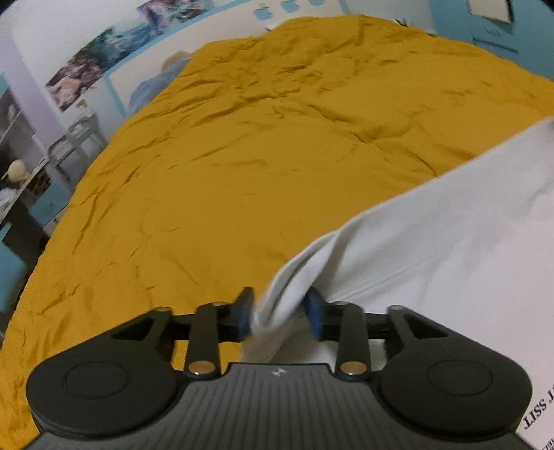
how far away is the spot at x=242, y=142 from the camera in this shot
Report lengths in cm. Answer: It's 42.6 centimeters away.
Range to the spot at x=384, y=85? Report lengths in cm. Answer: Somewhere near 39.9 centimeters.
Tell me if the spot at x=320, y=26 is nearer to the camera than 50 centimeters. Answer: Nope.
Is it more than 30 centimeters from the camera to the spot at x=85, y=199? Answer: Yep.
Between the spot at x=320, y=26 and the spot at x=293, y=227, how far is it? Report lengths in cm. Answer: Somewhere around 115.9 centimeters.
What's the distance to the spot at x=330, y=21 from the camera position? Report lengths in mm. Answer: The spot at x=330, y=21 sits about 888 millimeters away.
